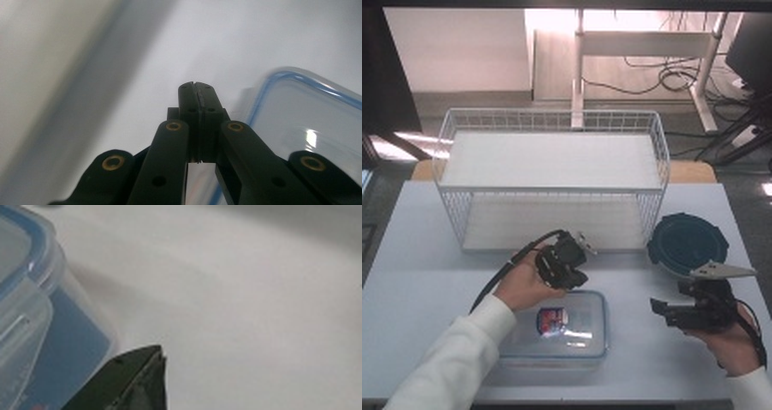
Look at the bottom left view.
What's the z-distance of the surface at (99, 216) from the camera, in centimeters? Just the number.

28.2

what's the real distance the surface at (270, 373) to the surface at (275, 310)
[centimeters] Just the number.

3.1

At what distance from the camera does the surface at (97, 291) appear, in centimeters? Just the number.

24.7

please estimate depth for the surface at (275, 310)
[centimeters] Just the number.

20.4

